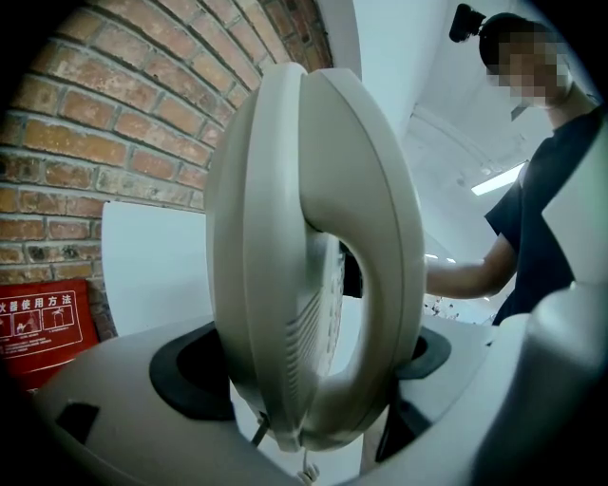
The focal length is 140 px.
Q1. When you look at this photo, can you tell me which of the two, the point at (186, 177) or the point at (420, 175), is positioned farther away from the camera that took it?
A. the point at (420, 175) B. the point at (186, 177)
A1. A. the point at (420, 175)

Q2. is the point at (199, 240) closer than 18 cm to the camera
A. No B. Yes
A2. A. No

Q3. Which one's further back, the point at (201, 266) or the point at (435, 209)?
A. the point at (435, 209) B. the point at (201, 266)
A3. A. the point at (435, 209)

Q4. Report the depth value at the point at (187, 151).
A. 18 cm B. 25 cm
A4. B. 25 cm

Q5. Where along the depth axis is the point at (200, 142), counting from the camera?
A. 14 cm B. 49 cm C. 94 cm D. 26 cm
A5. D. 26 cm

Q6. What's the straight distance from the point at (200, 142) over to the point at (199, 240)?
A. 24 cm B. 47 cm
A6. A. 24 cm

